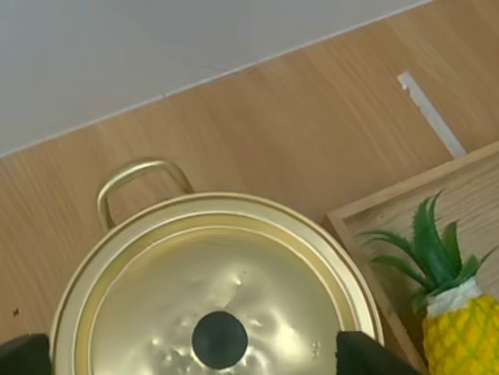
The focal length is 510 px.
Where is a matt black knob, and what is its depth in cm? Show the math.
Location: (221, 339)
Endpoints: (199, 320), (239, 360)
Size in pixels = √((239 − 199)² + (360 − 320)²) = 57 px
True size ≈ 2.8 cm
Distance from the camera = focal length × true size / size in pixels = 510 × 2.8 / 57 = 25.1 cm
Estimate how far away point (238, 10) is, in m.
0.346
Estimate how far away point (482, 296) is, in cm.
28.6
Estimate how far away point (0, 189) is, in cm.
36.0
